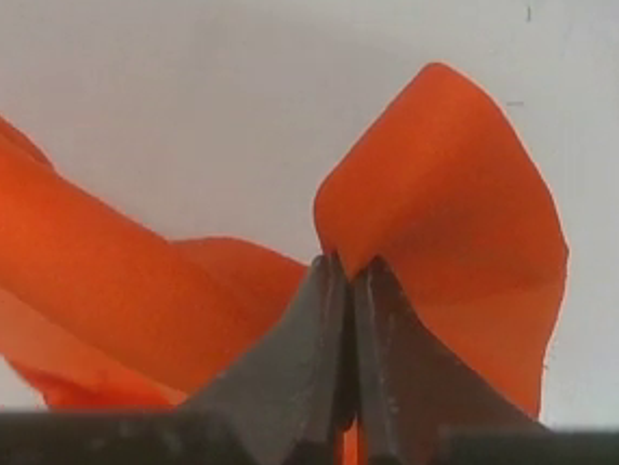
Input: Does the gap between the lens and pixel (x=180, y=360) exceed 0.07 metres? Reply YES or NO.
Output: YES
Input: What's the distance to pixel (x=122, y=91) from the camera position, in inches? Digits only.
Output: 23.5
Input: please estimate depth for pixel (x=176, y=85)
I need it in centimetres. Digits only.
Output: 59.5
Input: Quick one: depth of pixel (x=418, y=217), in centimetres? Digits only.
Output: 14.8
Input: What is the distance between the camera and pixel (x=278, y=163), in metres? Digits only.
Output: 0.576
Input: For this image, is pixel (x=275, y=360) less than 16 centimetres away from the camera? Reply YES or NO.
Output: YES
